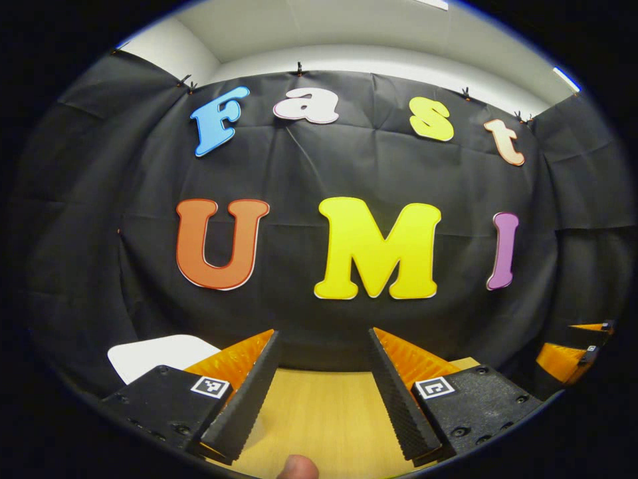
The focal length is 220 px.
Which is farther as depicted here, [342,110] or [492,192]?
[342,110]

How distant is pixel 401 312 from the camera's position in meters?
0.496

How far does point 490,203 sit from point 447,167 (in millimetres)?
185

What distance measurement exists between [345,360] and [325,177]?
586 millimetres

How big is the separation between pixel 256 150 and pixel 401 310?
0.667 metres

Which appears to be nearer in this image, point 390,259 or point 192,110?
point 390,259

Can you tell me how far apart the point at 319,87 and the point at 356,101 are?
0.540 feet

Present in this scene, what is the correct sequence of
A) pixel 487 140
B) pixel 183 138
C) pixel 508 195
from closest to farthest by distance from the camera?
pixel 508 195, pixel 487 140, pixel 183 138

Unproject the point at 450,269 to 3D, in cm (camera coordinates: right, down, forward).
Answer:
(35.0, 9.0, 48.3)

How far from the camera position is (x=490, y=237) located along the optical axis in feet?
1.481

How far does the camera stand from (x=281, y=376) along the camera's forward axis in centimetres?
52.6

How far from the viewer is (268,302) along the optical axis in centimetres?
51.9

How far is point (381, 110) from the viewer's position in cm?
56.9

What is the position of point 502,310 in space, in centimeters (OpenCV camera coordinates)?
(59.2, 25.9, 46.1)

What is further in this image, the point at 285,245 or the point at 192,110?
the point at 192,110

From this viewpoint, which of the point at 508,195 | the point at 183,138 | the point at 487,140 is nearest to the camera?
the point at 508,195

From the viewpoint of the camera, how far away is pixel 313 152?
1.829 feet

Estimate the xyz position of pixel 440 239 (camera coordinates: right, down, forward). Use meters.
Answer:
(0.325, -0.003, 0.501)

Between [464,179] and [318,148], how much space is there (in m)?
0.458

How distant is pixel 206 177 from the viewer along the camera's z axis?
1.911 ft

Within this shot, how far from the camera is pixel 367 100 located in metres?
0.577

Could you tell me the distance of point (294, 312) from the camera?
513 millimetres

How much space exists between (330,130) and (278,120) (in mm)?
183
